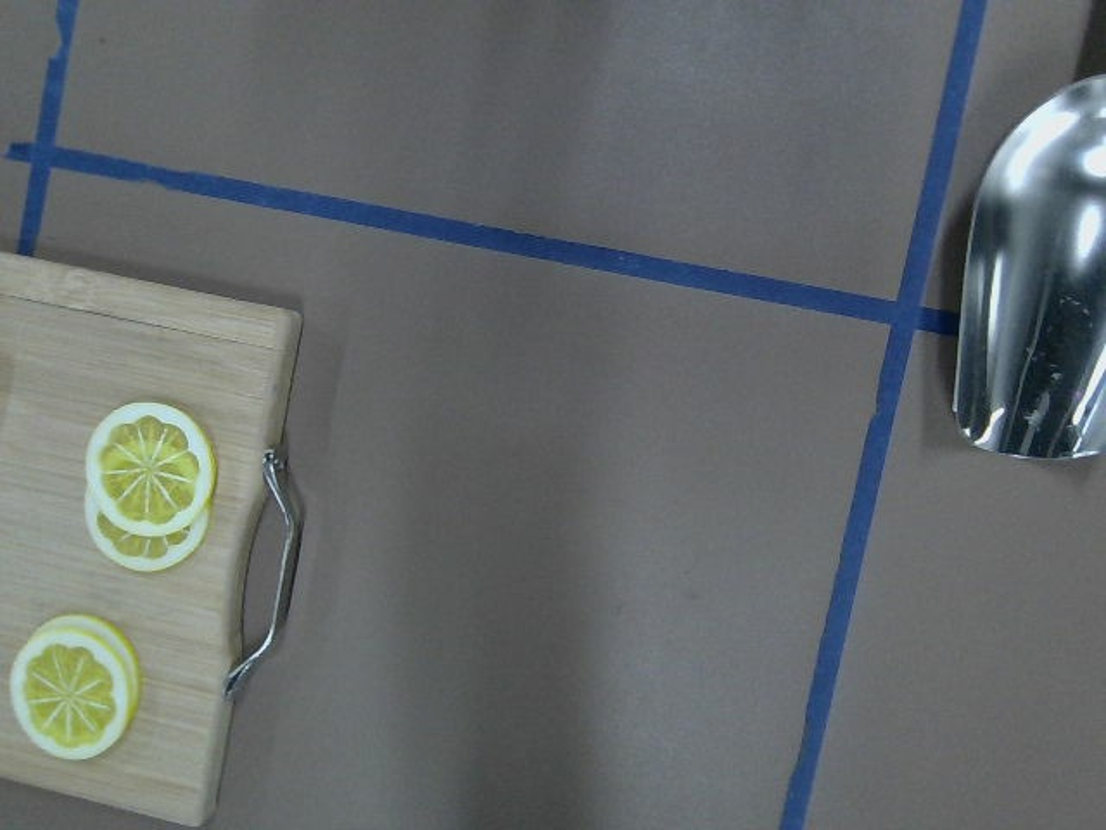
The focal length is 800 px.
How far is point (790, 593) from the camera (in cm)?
35.0
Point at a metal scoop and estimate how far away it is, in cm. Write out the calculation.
Location: (1030, 362)
Opposite edges: (1029, 114), (1029, 457)
Size in pixels = 457 - 114 = 343 px
Real size ≈ 13.8 cm
Distance = focal length * real size / size in pixels = 800 * 13.8 / 343 = 32.2 cm
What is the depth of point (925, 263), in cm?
34.0
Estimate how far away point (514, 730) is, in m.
0.36
